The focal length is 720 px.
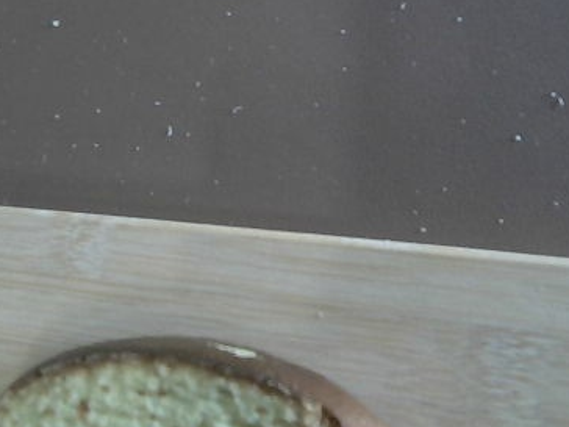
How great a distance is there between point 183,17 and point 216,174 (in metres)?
0.048

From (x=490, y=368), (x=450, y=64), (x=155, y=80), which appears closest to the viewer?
(x=490, y=368)

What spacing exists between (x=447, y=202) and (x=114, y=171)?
0.096 meters

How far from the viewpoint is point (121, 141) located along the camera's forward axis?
214 millimetres

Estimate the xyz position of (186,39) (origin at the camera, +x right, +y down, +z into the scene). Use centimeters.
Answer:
(-2.9, -5.1, 21.0)

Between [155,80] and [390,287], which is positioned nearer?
[390,287]

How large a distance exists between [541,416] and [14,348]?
0.136 metres

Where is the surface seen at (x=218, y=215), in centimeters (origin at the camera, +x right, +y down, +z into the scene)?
(-1.9, 0.0, 20.5)

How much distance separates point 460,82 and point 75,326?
12.2 centimetres

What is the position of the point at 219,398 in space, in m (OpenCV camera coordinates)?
(-0.015, 0.042, 0.168)

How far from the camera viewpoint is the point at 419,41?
194 millimetres

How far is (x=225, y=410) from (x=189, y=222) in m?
0.051

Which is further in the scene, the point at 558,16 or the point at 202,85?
the point at 202,85

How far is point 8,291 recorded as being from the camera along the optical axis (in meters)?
0.202

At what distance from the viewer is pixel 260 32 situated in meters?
0.205

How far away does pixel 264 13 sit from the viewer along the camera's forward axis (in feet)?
0.671

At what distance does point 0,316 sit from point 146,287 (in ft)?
0.144

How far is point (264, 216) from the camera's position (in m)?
0.202

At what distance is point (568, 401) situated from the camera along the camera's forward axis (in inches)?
6.54

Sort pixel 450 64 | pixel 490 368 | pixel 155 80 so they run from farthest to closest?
pixel 155 80 > pixel 450 64 > pixel 490 368

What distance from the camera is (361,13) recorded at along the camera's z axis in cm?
19.8

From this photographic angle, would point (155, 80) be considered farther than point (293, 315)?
Yes

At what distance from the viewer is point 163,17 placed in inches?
8.35
